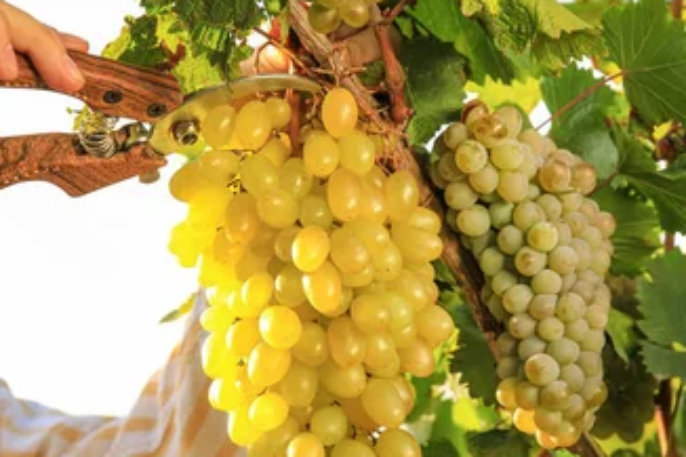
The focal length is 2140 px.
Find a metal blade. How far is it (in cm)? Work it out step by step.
Position in the image: (211, 100)
Opposite edges: (148, 140), (304, 76)
Size in the image = √((304 - 148)² + (140 - 76)²) = 169 px
True size ≈ 6.9 cm
Depth = focal length · true size / size in the image = 2140 · 6.9 / 169 = 87.4 cm
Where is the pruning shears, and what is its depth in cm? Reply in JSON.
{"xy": [59, 152], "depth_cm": 90.6}
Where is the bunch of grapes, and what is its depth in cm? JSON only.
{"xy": [314, 329], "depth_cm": 86.9}
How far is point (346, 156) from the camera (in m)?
0.86
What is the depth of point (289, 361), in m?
0.87
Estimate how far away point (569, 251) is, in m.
0.94
